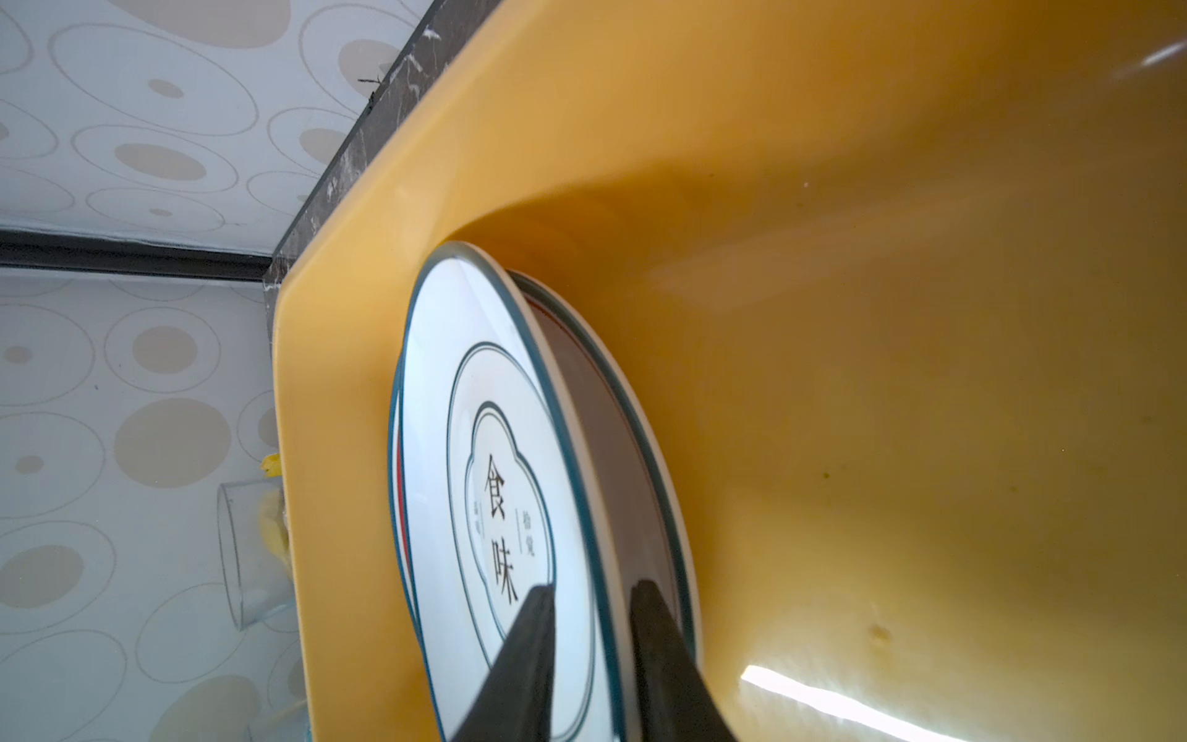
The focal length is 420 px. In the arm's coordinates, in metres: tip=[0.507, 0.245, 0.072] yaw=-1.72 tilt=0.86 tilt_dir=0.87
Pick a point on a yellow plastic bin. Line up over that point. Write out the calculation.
Yellow plastic bin: at (850, 209)
Where the gripper would land: (697, 534)
Error right in the picture ≈ 0.039 m
Error up in the picture ≈ 0.084 m
Picture right, in the arm's axes = (cos(yaw), sin(yaw)) = (cos(-1.72), sin(-1.72)) = (-0.149, -0.989)
Picture up, in the arm's axes = (-sin(yaw), cos(yaw)) = (0.989, -0.149)
Move = error right · picture right + error up · picture up = 0.039 · (-0.149, -0.989) + 0.084 · (0.989, -0.149) = (0.077, -0.051) m
New position = tip + move = (0.507, 0.245) + (0.077, -0.051) = (0.584, 0.194) m
Length of the move = √(0.077² + (-0.051)²) = 0.092 m
Lined up before moving (within 0.02 m)? 0.092 ≥ 0.02, so no
